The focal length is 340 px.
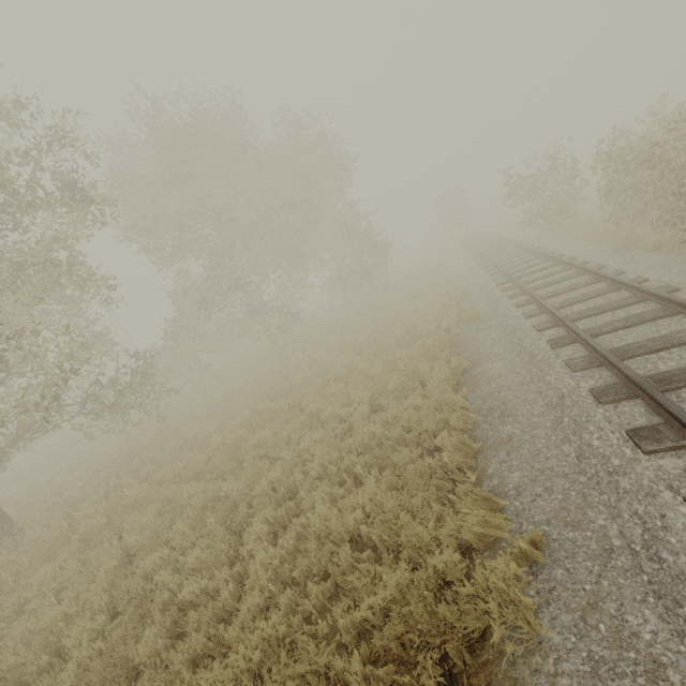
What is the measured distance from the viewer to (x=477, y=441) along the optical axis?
5480 millimetres

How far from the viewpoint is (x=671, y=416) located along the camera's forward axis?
3.82 meters

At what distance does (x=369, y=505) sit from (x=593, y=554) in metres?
2.83

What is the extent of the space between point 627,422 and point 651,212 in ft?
46.2

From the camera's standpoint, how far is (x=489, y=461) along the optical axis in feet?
15.9

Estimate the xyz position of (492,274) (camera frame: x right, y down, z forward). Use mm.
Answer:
(6076, -2766, 13938)

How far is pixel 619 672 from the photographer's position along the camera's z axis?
7.72ft

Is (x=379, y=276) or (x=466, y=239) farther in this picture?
(x=466, y=239)

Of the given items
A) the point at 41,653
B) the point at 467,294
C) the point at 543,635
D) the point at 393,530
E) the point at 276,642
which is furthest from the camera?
the point at 467,294

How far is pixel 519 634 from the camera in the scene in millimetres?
2883

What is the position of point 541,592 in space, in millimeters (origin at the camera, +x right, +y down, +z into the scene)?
(1753, 2197, 3023)

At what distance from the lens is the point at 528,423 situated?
5062mm

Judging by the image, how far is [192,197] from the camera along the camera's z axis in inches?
631

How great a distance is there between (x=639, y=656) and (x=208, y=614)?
480 cm

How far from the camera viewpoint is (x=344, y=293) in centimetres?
2506

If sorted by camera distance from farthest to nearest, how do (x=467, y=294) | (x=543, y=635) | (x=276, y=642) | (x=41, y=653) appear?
(x=467, y=294) > (x=41, y=653) > (x=276, y=642) > (x=543, y=635)

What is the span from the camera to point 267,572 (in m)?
4.96

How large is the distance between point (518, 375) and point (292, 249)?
16064 mm

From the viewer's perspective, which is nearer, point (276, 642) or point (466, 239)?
point (276, 642)

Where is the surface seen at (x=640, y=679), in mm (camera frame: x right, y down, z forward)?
(1980, 2237, 2283)

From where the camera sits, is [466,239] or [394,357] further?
[466,239]

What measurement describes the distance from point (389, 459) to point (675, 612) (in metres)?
4.19

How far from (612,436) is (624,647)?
2.22 m
